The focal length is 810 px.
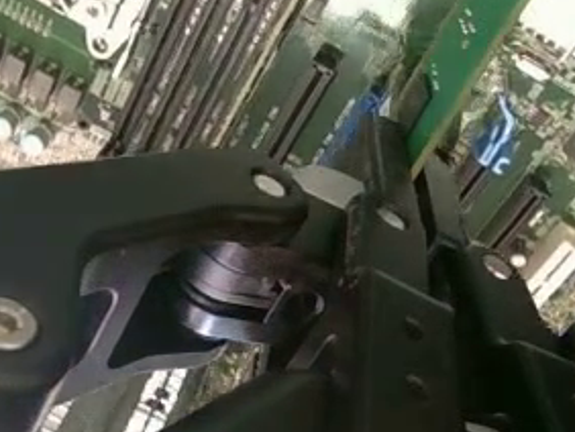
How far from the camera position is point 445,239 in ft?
0.464

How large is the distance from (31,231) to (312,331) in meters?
0.039

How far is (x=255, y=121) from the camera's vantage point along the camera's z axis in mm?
276

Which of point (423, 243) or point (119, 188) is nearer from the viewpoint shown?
point (119, 188)

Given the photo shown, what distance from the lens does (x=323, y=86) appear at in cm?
26.2

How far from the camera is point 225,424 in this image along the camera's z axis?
3.13 inches

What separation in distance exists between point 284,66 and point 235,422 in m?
0.196

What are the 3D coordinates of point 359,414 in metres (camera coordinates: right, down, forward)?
(0.007, 0.019, 0.078)

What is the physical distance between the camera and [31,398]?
7.3 centimetres

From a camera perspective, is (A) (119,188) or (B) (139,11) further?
(B) (139,11)

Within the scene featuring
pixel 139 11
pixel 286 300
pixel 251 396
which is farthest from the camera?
pixel 139 11

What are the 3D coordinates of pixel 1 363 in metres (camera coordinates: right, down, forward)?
(-0.025, 0.013, 0.072)

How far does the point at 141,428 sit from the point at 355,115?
0.132 meters

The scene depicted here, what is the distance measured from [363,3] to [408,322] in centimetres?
17.1

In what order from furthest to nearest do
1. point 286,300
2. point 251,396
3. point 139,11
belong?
1. point 139,11
2. point 286,300
3. point 251,396

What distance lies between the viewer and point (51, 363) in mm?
75

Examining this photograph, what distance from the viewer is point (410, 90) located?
17.0cm

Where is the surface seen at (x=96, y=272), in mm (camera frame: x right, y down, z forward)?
(-22, 6, 94)

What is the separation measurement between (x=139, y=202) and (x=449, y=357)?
0.042 metres

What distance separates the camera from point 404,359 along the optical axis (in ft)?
0.291

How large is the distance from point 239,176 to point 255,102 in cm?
15.5

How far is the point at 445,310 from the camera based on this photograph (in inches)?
4.04
